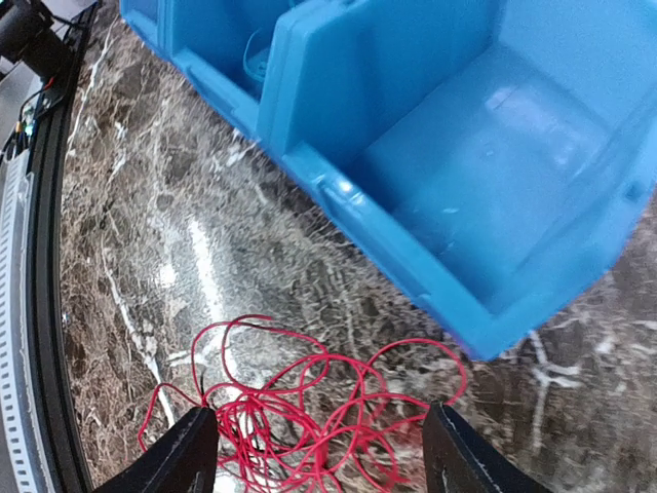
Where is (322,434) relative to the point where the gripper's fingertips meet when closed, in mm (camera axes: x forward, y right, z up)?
(87, 2, -54)

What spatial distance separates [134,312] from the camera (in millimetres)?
231

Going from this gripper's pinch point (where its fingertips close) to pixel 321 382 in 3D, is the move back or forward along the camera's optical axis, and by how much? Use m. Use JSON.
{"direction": "forward", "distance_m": 0.099}

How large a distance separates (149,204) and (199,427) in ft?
0.723

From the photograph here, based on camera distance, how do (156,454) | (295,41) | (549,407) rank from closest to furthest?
(156,454)
(295,41)
(549,407)

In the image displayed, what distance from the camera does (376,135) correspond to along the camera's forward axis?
22.4 cm

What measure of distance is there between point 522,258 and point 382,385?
112 millimetres

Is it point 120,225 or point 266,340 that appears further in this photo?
point 120,225

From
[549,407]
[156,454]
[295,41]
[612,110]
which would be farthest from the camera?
[612,110]

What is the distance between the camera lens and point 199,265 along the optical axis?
0.231 m

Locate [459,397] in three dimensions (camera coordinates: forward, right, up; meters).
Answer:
(0.174, 0.079, -0.084)

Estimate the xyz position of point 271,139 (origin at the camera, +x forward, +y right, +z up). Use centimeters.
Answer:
(17.8, -2.5, 5.7)

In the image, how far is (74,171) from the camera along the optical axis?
0.297 m

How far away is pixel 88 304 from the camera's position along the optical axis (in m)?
0.242

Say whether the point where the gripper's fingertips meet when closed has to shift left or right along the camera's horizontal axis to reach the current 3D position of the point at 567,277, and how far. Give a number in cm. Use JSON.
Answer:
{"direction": "right", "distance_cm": 7.7}

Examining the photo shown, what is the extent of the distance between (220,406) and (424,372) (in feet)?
0.410

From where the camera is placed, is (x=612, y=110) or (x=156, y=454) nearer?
(x=156, y=454)

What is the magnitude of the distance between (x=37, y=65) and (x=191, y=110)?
31.4cm

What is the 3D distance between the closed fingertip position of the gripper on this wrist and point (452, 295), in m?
0.079

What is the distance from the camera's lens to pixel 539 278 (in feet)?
0.357

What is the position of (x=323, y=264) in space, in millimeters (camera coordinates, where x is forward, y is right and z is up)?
(214, 3, -10)

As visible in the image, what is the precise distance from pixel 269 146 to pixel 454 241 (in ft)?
0.396

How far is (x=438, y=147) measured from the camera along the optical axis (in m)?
0.220

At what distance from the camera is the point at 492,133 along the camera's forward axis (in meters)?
0.216

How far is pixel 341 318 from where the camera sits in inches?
7.95

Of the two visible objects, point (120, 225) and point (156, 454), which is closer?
point (156, 454)

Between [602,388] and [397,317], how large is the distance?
0.141m
